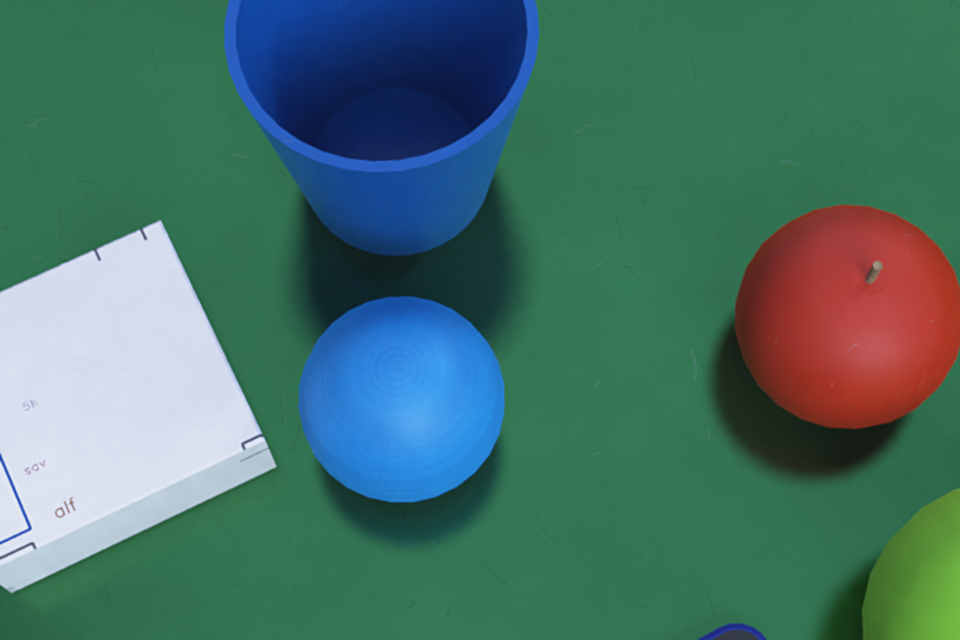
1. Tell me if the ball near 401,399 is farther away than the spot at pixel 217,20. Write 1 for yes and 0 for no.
0
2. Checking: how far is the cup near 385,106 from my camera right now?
About 535 millimeters
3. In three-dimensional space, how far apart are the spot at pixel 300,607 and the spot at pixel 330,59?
About 160 millimeters
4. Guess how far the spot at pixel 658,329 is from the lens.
About 514 millimeters
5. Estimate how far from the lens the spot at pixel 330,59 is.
About 513 millimeters
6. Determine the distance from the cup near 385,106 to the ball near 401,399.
About 123 millimeters
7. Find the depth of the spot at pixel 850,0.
About 552 millimeters
